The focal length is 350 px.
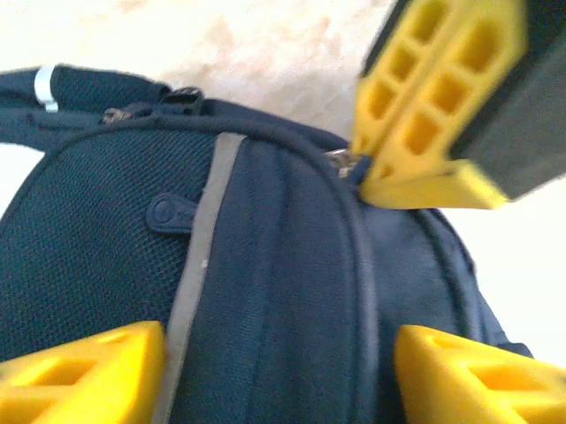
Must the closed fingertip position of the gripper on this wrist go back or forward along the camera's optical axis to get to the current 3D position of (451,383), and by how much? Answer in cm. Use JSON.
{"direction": "back", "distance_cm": 2.8}

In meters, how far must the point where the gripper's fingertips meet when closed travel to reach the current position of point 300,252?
0.025

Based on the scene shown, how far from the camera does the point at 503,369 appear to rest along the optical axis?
0.233ft

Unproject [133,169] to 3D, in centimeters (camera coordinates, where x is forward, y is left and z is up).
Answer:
(12.8, 5.3, 1.7)

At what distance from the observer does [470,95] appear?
7.9 centimetres

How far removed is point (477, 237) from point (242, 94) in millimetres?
204

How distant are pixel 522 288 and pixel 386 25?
0.181 meters

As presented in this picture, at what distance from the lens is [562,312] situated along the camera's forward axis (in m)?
0.197

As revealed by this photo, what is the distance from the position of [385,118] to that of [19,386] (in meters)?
0.107

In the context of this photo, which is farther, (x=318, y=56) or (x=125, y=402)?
(x=318, y=56)

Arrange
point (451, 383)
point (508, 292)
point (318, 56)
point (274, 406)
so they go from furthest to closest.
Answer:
point (318, 56) > point (508, 292) > point (274, 406) > point (451, 383)

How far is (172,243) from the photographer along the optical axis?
115 mm

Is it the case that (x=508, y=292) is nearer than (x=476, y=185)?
No

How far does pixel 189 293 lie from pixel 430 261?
7.6 centimetres

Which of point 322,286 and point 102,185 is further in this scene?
point 102,185

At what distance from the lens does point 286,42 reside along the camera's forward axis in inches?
11.97

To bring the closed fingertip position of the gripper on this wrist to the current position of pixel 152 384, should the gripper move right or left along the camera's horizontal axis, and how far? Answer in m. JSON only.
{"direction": "left", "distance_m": 0.033}

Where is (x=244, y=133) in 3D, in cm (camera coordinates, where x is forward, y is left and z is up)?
(12.1, 1.1, 2.8)

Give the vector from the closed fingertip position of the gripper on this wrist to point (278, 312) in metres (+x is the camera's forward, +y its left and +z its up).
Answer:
(0.005, 0.001, 0.007)

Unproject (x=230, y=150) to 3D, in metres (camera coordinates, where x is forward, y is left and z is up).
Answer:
(0.120, 0.016, 0.022)

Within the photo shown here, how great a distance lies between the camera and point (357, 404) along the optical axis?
0.271 ft

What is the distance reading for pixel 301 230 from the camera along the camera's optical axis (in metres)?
0.103

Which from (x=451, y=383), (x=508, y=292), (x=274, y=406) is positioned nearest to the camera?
(x=451, y=383)

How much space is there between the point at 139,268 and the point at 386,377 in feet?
0.272

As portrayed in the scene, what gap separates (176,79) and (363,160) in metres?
0.245

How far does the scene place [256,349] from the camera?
0.095m

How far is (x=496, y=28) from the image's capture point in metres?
0.075
